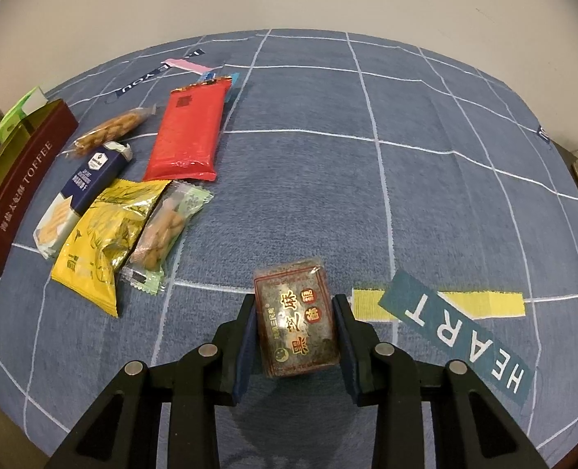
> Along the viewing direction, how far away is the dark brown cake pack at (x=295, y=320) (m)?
0.102 meters.
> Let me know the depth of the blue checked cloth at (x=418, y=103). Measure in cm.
21.1 centimeters.
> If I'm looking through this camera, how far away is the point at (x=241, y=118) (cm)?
19.6 centimeters.
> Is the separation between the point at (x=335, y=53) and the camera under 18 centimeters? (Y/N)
N.
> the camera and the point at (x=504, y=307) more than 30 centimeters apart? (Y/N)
N.
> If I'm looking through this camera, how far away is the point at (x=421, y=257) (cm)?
13.6 centimeters.
